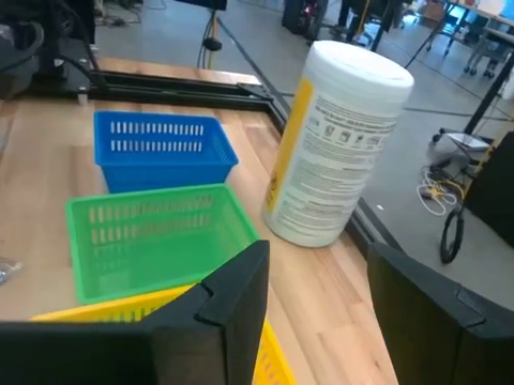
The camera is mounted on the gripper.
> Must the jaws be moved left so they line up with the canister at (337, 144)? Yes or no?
No
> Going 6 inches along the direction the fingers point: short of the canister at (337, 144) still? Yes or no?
Yes
